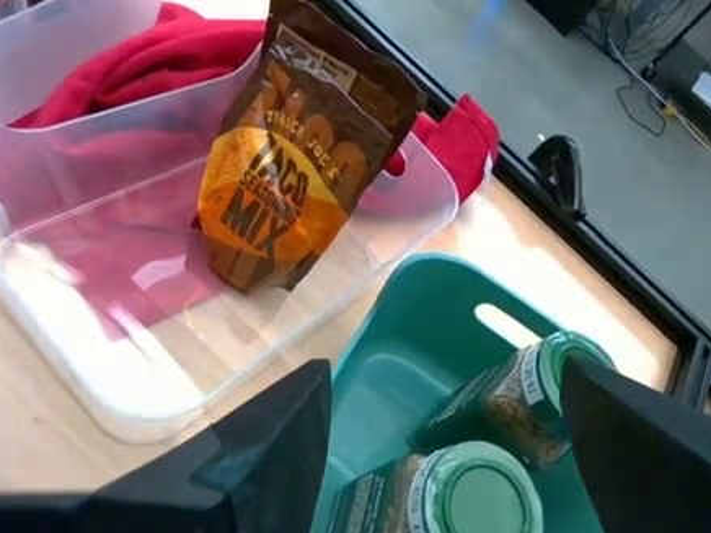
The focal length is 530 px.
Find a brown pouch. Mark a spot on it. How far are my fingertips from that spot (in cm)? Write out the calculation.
Where the fingertips would meet: pixel (451, 382), depth ≈ 10.9 cm
Brown pouch: pixel (287, 155), depth ≈ 23.5 cm
Forward = object depth − fingertip depth = 23.5 − 10.9 = 12.6 cm
Right of the fingertips ≈ -6.0 cm
Down from the fingertips ≈ -7.9 cm
Straight-line distance = √(forward² + right² + down²) = √(12.6² + (-6.0)² + (-7.9)²) = 16.0 cm
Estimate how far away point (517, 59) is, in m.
2.300
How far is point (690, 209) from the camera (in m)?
2.330
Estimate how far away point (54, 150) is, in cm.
23.8
